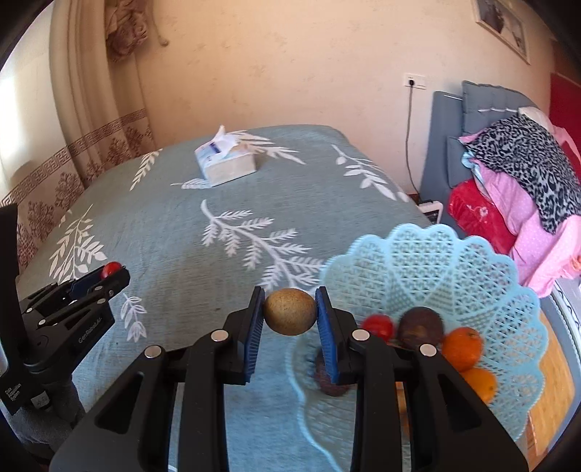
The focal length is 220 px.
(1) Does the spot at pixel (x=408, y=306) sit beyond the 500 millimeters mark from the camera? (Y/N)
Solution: N.
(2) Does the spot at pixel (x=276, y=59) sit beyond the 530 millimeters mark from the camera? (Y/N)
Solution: Y.
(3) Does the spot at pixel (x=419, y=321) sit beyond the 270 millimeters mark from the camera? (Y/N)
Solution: N.
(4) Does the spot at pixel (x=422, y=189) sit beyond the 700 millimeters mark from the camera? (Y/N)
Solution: Y.
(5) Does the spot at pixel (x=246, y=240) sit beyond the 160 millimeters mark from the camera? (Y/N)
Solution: Y.
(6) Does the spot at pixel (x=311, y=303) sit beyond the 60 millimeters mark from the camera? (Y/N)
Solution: Y.
